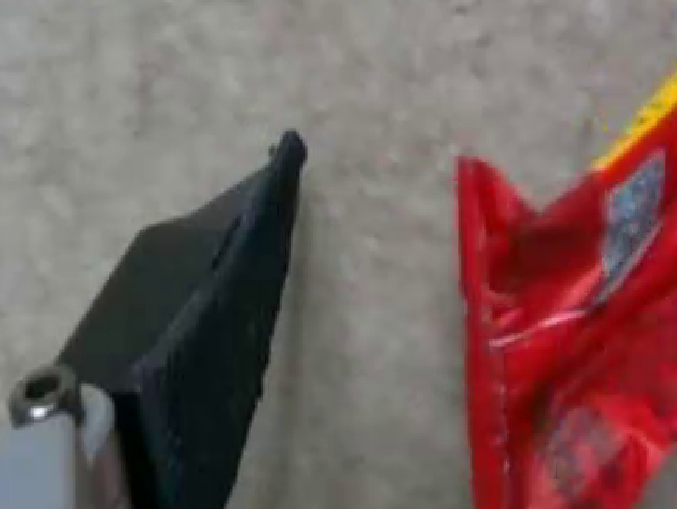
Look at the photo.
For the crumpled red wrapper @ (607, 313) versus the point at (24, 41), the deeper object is the point at (24, 41).
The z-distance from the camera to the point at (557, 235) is 12.4 centimetres.
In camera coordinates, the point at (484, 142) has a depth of 14.0 centimetres.
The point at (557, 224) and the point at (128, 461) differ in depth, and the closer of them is the point at (128, 461).
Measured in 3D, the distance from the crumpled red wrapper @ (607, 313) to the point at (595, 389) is 1.0 centimetres.
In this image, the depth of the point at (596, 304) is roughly 12.1 centimetres.
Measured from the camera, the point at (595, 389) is 12.0 centimetres away.
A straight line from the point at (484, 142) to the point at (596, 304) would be 3.3 centimetres long.
